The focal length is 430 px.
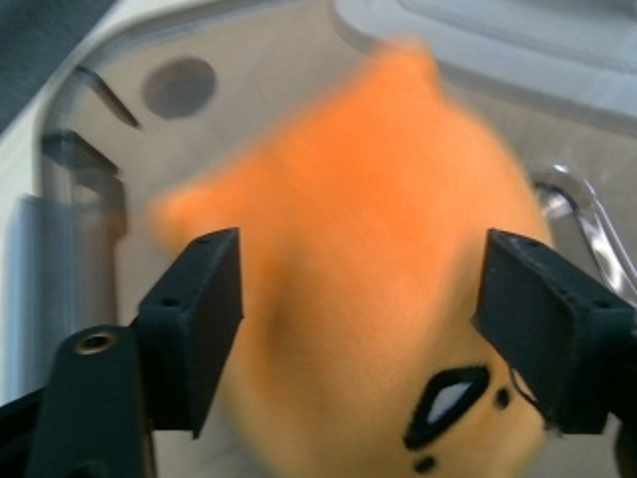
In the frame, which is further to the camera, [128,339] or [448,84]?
[448,84]

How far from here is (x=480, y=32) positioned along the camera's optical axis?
277 millimetres

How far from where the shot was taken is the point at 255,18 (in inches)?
11.60

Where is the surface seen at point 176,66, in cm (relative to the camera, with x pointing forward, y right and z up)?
(28.6, -9.4, 11.5)

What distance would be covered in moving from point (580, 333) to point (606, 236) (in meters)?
0.19

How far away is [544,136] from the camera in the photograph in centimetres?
24.7

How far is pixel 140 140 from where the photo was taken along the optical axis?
26.7 centimetres

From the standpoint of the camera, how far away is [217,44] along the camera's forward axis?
0.29 metres

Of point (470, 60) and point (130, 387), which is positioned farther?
point (470, 60)

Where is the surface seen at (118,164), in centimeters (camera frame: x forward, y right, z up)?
(26.3, -12.2, 4.6)

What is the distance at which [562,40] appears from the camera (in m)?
0.27

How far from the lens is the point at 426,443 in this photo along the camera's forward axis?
0.14 metres

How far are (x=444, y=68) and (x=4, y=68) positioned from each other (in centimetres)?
132.5

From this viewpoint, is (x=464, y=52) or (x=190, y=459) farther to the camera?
(x=464, y=52)

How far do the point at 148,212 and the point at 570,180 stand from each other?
0.24 metres

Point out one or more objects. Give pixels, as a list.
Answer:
- orange plush [371, 269]

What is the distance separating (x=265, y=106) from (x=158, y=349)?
0.22m

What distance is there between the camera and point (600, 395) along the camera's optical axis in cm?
6.9
